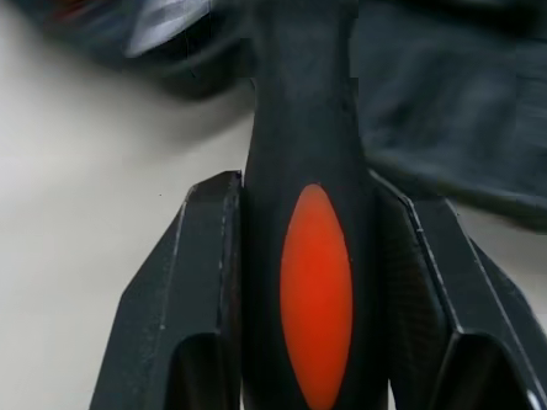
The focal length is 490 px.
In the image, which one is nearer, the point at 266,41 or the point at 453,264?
the point at 453,264

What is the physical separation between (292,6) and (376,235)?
0.041m

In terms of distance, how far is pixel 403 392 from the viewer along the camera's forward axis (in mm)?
64

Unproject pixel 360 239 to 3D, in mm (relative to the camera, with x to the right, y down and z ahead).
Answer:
(13, 5, 70)

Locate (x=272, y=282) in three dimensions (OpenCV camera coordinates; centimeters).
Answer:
(0.0, 1.1, 7.0)

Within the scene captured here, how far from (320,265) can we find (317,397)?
0.061ft

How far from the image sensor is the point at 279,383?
0.069 m

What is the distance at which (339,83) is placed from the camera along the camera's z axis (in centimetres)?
8.0

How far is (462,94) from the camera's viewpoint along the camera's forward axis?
19.7 centimetres

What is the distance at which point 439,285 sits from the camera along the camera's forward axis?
59mm

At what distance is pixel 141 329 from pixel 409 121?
162 millimetres

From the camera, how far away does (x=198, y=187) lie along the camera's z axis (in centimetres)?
7.8

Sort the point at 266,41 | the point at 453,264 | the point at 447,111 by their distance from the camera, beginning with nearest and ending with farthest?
the point at 453,264, the point at 266,41, the point at 447,111

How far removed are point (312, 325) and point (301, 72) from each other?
40 mm

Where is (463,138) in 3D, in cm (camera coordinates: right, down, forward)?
(7.3, -2.6, 18.7)

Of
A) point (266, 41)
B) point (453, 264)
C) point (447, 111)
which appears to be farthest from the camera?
point (447, 111)

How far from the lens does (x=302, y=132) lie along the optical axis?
0.076m

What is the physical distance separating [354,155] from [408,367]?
0.107ft

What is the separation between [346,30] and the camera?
0.278 feet

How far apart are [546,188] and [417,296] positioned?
140mm

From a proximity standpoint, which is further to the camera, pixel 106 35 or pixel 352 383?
pixel 106 35

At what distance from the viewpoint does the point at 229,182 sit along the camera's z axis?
79mm

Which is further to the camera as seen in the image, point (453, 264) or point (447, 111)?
point (447, 111)
